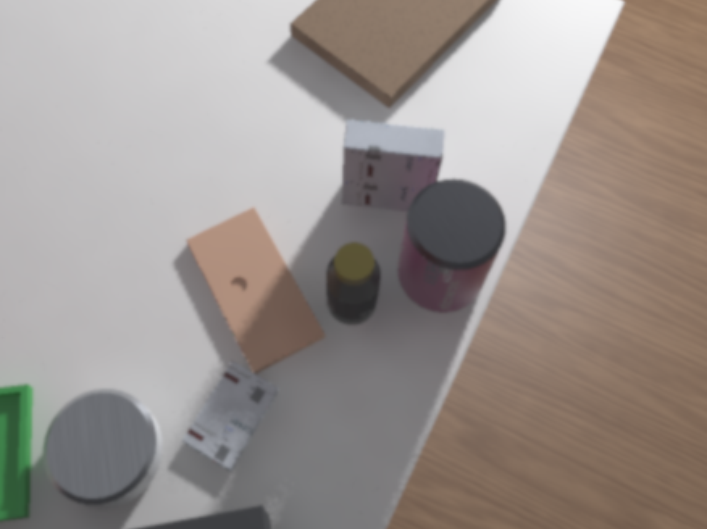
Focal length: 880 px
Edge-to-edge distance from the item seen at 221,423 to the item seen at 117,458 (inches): 0.6
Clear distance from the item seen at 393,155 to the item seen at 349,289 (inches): 2.6
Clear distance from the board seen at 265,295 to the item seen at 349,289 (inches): 0.5
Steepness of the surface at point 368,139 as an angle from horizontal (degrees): 0
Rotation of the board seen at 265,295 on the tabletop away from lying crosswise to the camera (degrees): 61
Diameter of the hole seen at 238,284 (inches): 0.6
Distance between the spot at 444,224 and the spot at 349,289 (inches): 3.4
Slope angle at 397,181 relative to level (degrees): 90
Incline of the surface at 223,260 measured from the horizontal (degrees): 0
